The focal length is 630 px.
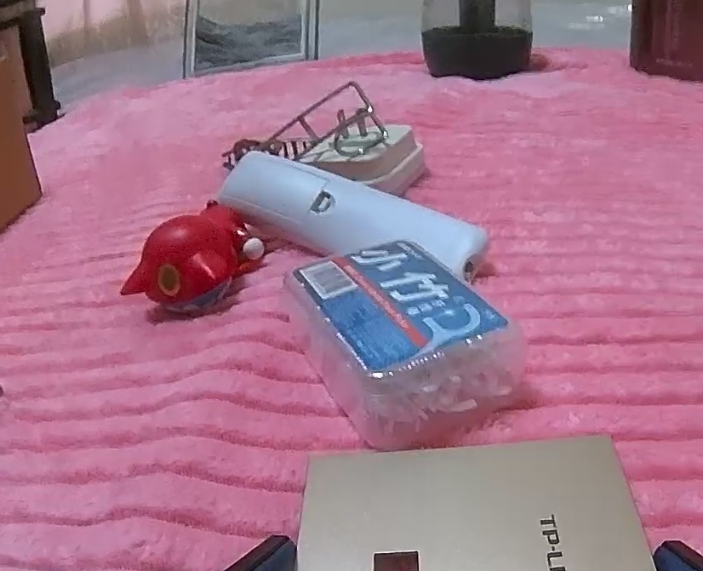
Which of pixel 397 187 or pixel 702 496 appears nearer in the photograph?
pixel 702 496

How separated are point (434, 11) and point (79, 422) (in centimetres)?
62.6

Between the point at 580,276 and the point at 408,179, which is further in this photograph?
the point at 408,179

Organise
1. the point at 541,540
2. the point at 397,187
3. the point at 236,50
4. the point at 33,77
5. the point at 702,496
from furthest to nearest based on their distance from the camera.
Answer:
the point at 236,50 → the point at 33,77 → the point at 397,187 → the point at 702,496 → the point at 541,540

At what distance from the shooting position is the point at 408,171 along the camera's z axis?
36.7 centimetres

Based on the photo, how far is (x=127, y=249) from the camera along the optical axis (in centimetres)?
36.0

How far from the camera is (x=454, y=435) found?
192 millimetres

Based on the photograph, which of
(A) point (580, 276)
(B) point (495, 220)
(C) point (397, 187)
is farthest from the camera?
(C) point (397, 187)

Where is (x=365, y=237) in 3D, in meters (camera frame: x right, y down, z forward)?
(0.006, -0.021, 0.287)

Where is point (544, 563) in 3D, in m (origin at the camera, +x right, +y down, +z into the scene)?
(0.038, 0.055, 0.114)

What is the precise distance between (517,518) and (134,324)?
211 millimetres

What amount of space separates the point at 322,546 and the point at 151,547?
0.066 meters

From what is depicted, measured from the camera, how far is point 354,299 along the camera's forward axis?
0.708 ft

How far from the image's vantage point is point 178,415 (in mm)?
214

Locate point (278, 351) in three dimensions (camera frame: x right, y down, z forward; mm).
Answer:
(-28, 24, 241)

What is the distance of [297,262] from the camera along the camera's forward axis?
0.988 ft

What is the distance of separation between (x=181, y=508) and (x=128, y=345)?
0.111m

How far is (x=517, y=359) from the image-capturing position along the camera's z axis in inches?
7.75

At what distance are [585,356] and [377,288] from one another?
7.9cm

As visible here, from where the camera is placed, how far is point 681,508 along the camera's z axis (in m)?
0.154

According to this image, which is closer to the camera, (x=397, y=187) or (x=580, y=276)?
(x=580, y=276)

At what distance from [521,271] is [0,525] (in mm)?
234

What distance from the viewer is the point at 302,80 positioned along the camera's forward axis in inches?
27.85
